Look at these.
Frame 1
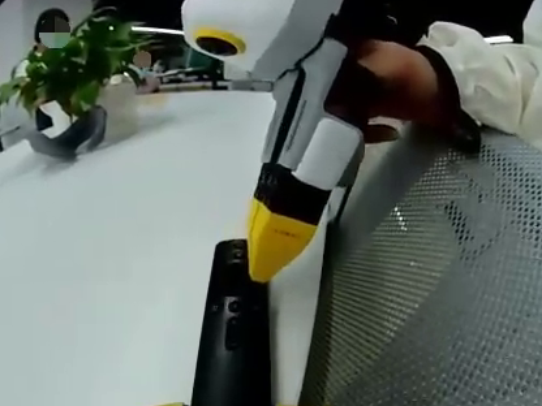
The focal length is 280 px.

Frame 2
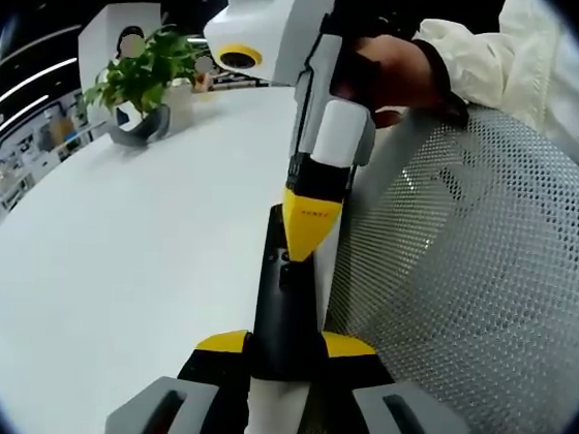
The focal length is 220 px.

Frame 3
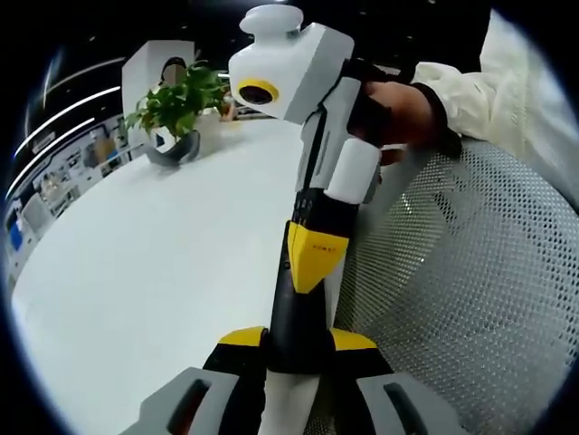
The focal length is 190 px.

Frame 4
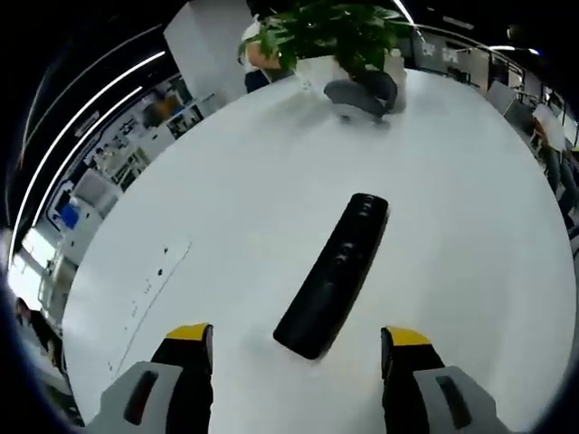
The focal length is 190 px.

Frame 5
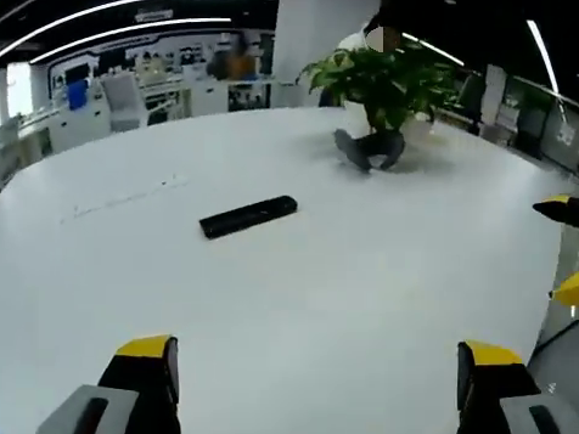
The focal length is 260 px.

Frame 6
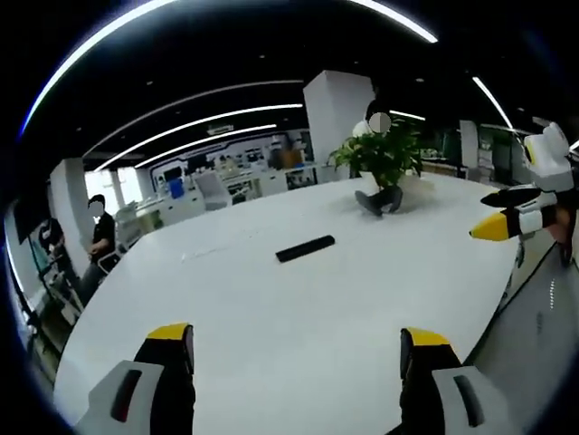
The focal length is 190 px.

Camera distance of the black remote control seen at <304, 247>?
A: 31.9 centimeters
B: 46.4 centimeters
B
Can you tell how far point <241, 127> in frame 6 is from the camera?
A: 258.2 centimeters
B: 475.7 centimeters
B
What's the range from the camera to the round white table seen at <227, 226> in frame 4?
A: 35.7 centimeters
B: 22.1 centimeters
B
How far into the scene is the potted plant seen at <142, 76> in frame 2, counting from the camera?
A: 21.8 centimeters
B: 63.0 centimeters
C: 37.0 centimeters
C
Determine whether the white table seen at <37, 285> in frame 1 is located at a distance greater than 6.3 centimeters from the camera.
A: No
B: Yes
B
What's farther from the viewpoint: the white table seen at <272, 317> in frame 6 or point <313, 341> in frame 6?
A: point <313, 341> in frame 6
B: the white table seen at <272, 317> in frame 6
B
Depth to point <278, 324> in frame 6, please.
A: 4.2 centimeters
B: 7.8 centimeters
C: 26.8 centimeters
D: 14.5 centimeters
C
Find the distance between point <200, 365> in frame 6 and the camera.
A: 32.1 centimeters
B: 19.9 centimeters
B
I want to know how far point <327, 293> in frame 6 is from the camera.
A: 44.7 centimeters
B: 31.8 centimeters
B
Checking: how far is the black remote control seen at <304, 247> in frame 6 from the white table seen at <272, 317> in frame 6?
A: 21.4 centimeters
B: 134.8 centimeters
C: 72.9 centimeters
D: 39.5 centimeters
A
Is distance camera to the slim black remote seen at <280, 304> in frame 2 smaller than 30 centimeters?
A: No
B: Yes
B
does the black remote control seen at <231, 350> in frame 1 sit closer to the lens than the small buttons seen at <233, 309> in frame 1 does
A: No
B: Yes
B
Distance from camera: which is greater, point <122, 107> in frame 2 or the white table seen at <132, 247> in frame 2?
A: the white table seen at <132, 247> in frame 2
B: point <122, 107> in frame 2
B
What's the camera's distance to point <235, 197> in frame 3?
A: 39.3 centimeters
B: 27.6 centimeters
B
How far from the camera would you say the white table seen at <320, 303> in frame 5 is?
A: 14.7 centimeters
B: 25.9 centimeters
B
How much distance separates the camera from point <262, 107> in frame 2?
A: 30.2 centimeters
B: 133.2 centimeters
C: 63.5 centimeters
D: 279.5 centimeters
C
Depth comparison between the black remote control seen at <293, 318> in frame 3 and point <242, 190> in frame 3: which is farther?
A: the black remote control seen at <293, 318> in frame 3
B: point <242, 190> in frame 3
B
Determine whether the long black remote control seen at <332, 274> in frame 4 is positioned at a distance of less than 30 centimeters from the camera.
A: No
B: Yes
B
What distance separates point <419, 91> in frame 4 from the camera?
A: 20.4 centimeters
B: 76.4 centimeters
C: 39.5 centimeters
C
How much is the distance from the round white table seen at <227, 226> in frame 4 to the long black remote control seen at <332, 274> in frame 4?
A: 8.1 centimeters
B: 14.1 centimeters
B
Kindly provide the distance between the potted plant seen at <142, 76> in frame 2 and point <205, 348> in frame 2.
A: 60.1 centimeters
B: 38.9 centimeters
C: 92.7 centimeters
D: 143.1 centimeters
A
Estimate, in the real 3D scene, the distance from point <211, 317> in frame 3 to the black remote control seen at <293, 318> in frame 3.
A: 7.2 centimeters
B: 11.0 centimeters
A
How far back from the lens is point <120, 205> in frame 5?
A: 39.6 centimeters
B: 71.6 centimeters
A
